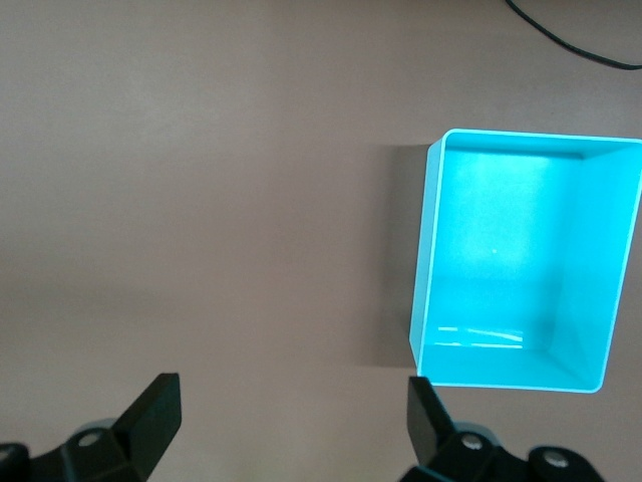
Q: Along the approach direction, how far must the gripper still advance to reach the bin seen at (425, 261)?
A: 7.4 cm B: 33.8 cm C: 15.8 cm
A: B
Q: left or right of the gripper, the bin seen at (425, 261)?
A: left B: right
A: B
